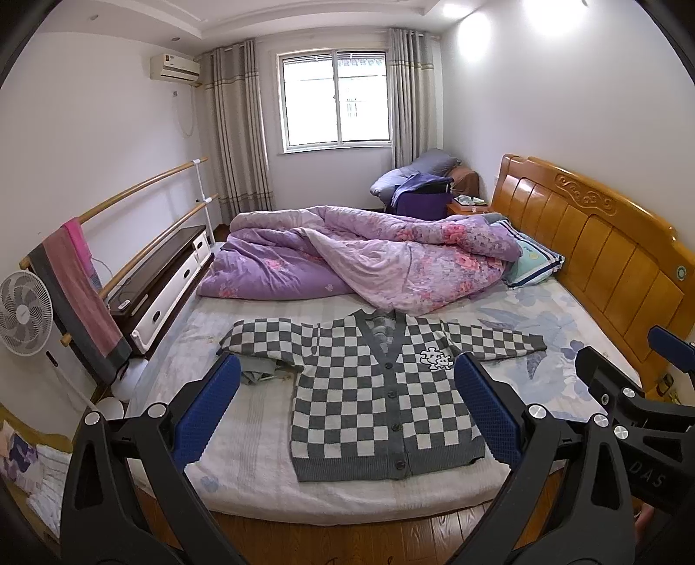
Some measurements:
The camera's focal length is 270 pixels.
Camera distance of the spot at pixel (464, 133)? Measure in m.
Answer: 2.419 meters
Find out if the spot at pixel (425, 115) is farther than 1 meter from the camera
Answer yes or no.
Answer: Yes
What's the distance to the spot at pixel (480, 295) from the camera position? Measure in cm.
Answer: 115.8 centimeters
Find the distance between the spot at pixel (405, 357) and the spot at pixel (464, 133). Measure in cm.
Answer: 264.5 centimeters
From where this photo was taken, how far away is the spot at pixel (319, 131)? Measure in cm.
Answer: 308.3 centimeters
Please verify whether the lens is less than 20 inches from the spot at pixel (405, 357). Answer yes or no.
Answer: No
